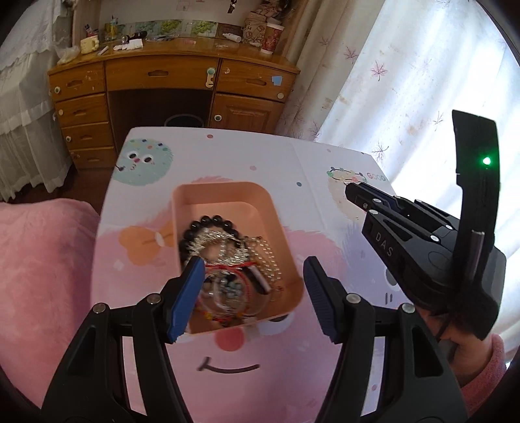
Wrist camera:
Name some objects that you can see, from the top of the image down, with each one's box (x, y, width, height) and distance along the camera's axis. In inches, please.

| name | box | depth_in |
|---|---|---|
| red paper cup | [261, 23, 23, 32] | 28.1 |
| wooden desk | [48, 37, 251, 132] | 33.2 |
| orange plastic tray | [172, 182, 132, 152] | 12.0 |

